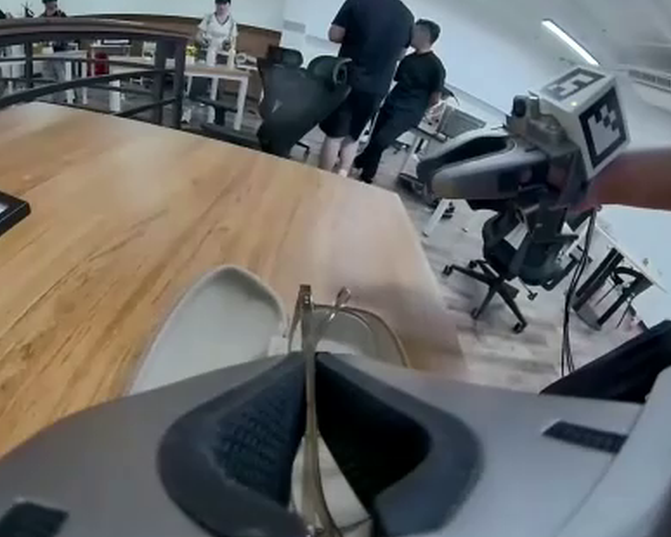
Could you estimate how far the open case at pixel (203, 329) is from the camera? In m, please. -> 0.18 m
Which would the camera see as farther away: the spot at pixel (186, 220) or the spot at pixel (408, 127)? -> the spot at pixel (408, 127)
Measure the straight-line distance from the spot at pixel (467, 87) to the open case at pixel (203, 329). In m, please. -> 5.30 m
What's the depth to the spot at pixel (442, 42)? In m, please. -> 3.19 m
how about the spot at pixel (467, 87), is it farther than 9 m from the camera -> no
Depth estimate for the spot at pixel (410, 201), please. In m, please. -> 2.63 m
